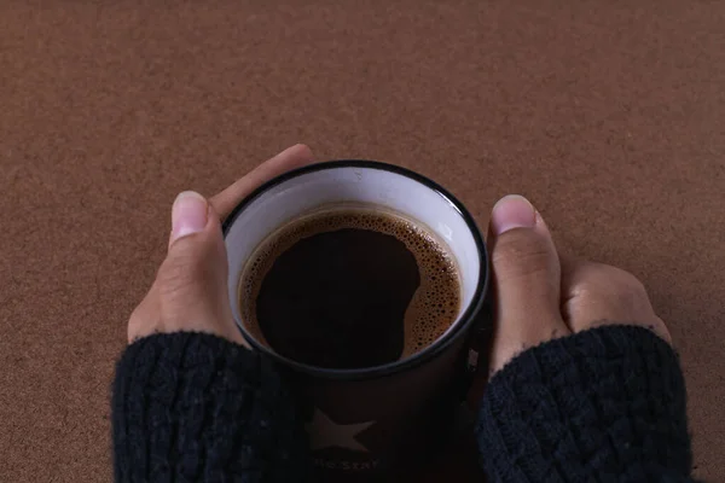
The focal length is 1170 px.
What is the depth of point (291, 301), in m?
0.396
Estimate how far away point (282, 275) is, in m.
0.405
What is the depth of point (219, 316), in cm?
37.0
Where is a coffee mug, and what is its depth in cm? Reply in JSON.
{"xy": [386, 391], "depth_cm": 35.2}
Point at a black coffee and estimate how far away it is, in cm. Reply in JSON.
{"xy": [349, 289], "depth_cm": 39.7}
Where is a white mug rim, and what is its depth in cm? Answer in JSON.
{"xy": [418, 355], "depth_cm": 34.5}
